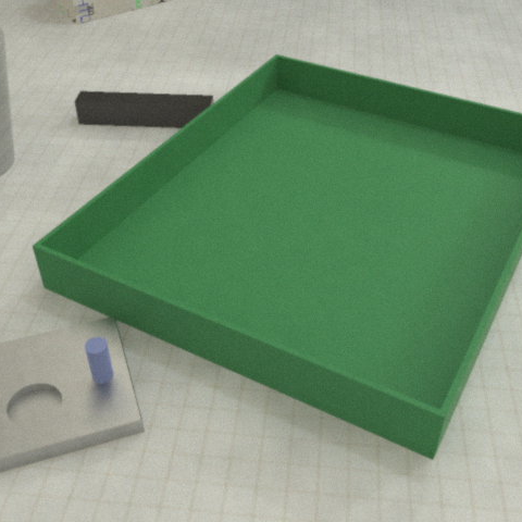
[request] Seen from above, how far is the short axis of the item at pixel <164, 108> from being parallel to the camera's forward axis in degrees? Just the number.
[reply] 4
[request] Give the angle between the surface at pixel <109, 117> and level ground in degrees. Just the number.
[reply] 90
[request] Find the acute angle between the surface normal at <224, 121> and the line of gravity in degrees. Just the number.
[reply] 90
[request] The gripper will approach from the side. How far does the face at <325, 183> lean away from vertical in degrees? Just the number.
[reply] 90
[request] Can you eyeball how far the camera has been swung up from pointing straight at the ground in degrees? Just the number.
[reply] 49
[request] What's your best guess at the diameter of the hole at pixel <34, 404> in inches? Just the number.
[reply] 1
